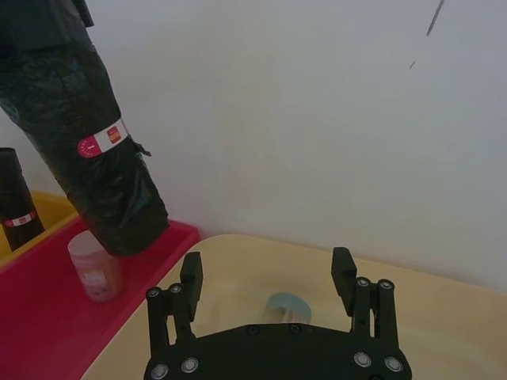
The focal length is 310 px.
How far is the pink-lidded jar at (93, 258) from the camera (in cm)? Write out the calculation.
Physical size ≈ 9.0 cm
Endpoints: (82, 232), (111, 298)
Size in the image = √((111 - 82)² + (298 - 232)²) = 72 px
Depth = focal length · physical size / size in the image = 310 · 9.0 / 72 = 38.8 cm
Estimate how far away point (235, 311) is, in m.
0.374
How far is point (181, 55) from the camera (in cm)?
32.0
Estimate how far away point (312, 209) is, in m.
0.355
